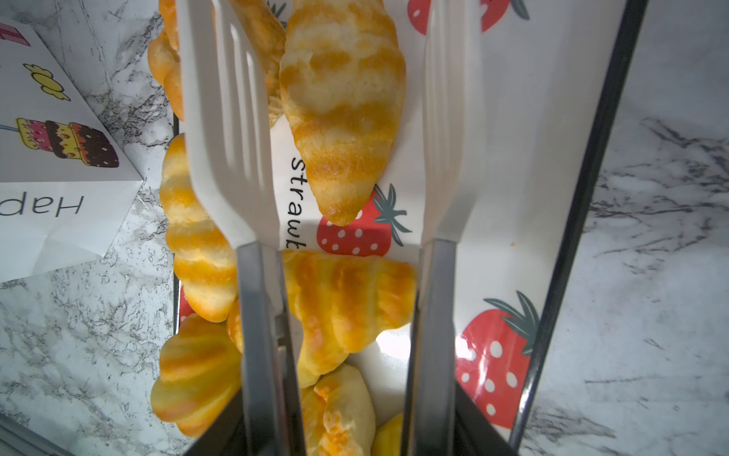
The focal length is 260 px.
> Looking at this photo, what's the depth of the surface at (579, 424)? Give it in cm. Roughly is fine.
Close to 15 centimeters.
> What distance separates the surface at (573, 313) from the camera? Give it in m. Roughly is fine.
About 0.14 meters.
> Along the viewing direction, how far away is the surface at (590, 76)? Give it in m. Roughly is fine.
Depth: 0.12 meters.
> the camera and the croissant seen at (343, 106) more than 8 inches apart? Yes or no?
No
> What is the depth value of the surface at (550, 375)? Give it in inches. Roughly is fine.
About 6 inches.
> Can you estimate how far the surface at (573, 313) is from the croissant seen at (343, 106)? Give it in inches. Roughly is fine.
6 inches
